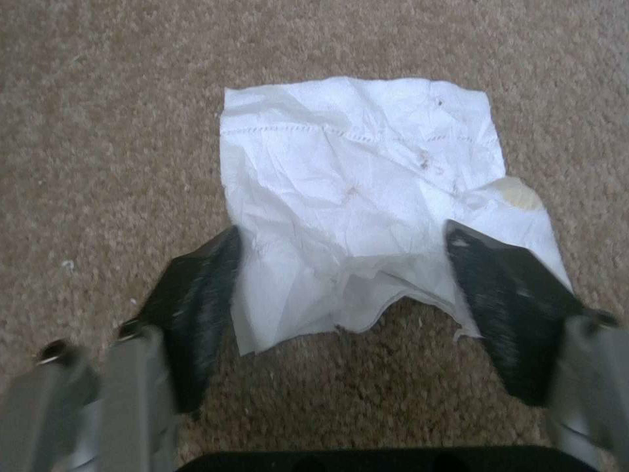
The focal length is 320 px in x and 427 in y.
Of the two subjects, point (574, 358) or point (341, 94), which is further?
point (341, 94)

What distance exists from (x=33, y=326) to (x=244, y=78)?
119 millimetres

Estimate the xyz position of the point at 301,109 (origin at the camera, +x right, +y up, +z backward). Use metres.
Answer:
(-0.006, 0.044, -0.147)

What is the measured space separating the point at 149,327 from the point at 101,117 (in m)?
0.107

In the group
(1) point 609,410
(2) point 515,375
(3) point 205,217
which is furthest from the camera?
(3) point 205,217

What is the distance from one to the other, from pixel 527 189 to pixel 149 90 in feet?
0.593

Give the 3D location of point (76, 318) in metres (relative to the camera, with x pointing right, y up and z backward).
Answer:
(-0.089, -0.023, -0.119)

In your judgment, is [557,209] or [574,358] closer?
[574,358]

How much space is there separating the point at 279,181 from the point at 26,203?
105mm

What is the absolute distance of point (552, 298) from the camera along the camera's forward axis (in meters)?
0.085

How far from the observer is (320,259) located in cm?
12.7

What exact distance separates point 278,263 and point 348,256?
2.8cm

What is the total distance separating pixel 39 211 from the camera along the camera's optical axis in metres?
0.131

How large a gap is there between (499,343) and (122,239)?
143 millimetres

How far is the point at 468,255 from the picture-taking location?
11.1 cm

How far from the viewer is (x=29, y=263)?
0.406ft

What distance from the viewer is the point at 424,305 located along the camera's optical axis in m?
0.134

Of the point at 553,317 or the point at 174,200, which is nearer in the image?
the point at 553,317

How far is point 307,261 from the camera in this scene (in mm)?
127

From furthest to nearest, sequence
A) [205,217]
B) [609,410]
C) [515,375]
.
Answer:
[205,217] > [515,375] > [609,410]

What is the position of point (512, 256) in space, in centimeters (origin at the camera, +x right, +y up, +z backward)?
(6.2, -0.5, -9.9)

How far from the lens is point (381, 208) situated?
0.437 feet

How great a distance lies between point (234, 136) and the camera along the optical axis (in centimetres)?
14.2
